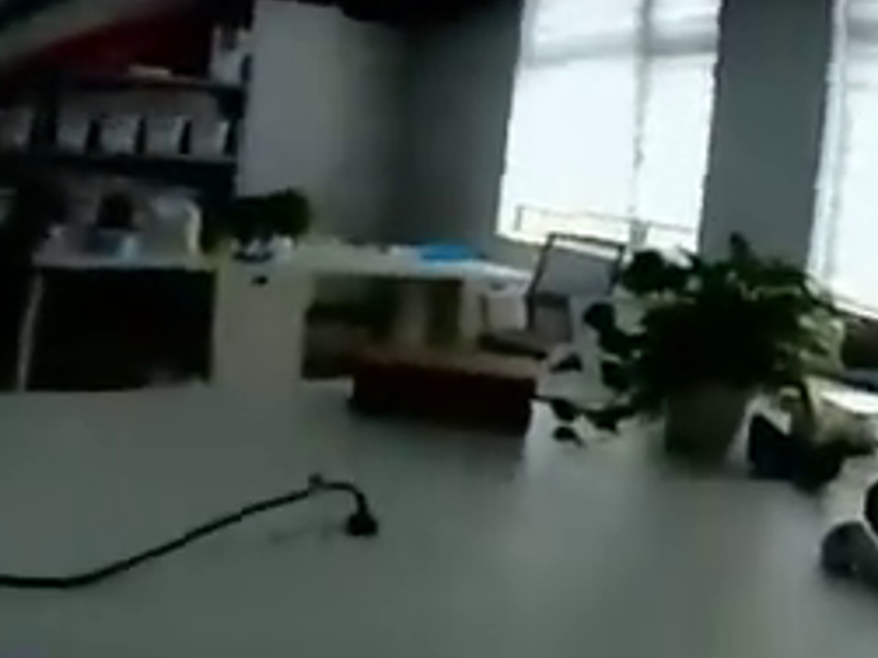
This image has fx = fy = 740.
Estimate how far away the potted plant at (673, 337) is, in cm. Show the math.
True size ≈ 38.5 cm
Edges: (591, 311), (807, 381)
Size in pixels = sqrt((807 - 591)^2 + (381 - 311)^2) = 227 px
Distance = focal length * true size / size in pixels = 740 * 38.5 / 227 = 125.5 cm
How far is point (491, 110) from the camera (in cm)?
507.6
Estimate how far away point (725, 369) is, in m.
1.15
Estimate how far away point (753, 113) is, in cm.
307.7
